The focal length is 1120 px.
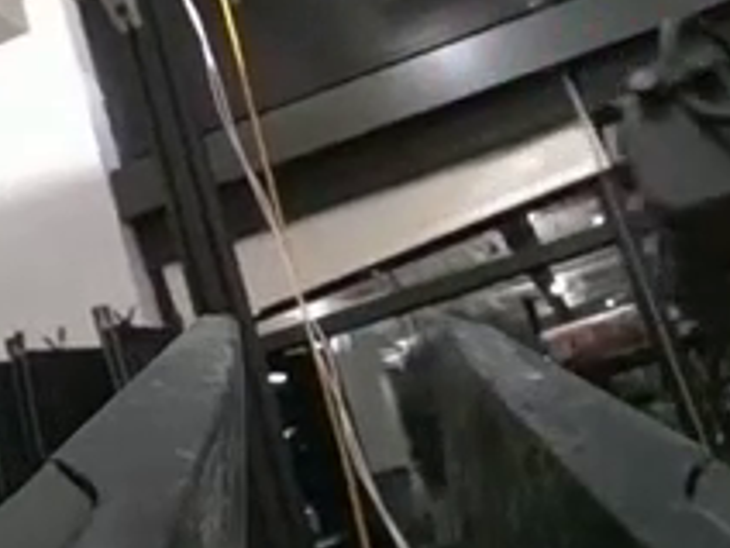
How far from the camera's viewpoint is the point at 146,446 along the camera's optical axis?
7.7 cm

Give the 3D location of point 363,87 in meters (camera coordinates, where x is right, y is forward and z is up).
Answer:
(-0.013, 3.546, 0.597)

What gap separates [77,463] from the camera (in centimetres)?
7.4

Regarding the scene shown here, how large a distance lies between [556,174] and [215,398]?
3543mm

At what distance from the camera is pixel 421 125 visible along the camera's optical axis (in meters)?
3.60

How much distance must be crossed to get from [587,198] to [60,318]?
1.69 meters

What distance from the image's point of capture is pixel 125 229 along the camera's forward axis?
349.8 cm

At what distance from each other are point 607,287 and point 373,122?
34.84 inches

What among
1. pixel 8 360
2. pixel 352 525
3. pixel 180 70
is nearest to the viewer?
pixel 180 70

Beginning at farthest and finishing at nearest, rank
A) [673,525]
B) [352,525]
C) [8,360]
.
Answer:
[352,525]
[8,360]
[673,525]

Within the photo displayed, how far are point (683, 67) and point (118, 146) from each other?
3.23m

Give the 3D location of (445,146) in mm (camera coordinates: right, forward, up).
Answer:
(249, 3593, 413)

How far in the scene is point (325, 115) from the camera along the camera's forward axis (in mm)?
3550

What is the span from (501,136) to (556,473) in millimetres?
3554

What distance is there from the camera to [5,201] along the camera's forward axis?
11.486ft

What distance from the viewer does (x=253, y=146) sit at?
356.0cm

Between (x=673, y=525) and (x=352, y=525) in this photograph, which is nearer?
(x=673, y=525)

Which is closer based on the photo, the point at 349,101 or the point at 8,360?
the point at 8,360

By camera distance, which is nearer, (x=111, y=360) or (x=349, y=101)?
(x=111, y=360)

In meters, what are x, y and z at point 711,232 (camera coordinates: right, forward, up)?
(0.139, 0.469, 0.018)

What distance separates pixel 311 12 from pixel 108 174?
0.84m

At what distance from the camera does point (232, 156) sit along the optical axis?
353.3 centimetres

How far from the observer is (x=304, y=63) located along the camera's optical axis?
357.0cm
